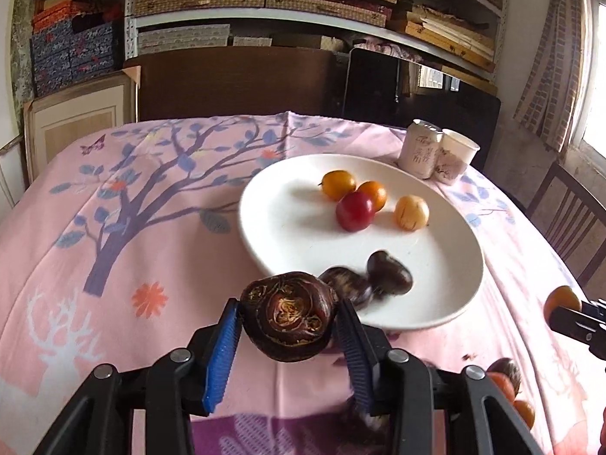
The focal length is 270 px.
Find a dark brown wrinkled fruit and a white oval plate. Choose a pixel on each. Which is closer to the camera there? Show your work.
Dark brown wrinkled fruit: at (290, 317), depth ≈ 10.6 cm
White oval plate: at (292, 232), depth ≈ 26.0 cm
Depths: 10.6 < 26.0
Answer: dark brown wrinkled fruit
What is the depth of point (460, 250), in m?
0.25
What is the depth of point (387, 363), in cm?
7.5
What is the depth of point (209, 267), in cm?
22.4
